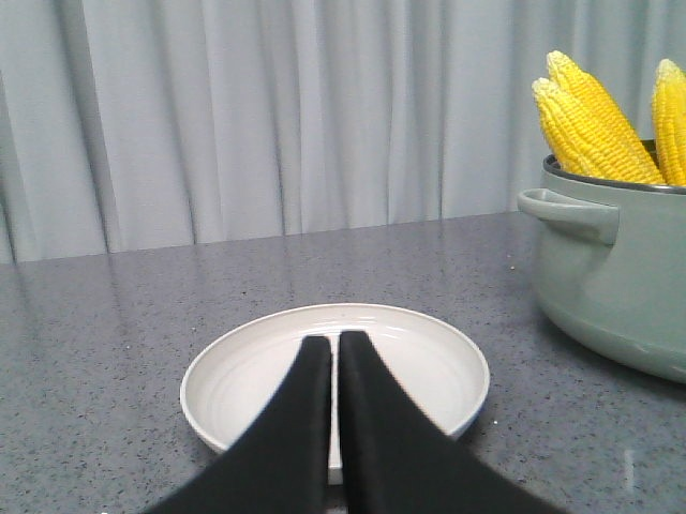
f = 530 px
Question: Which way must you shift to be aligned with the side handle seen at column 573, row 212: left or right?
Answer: right

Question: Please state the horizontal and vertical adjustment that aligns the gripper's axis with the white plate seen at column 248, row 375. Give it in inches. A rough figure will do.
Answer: 2 in to the left, 6 in down

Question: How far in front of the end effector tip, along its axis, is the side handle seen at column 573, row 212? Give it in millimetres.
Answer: roughly 211 mm

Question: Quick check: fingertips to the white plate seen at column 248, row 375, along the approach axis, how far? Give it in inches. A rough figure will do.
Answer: roughly 8 in

